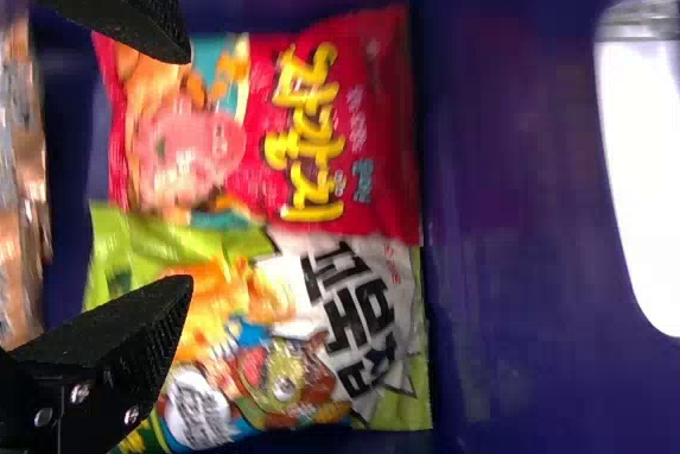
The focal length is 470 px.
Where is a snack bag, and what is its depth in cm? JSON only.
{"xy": [286, 131], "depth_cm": 32.7}
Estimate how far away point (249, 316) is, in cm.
30.9
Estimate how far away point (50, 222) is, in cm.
35.5
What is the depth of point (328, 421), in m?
0.315
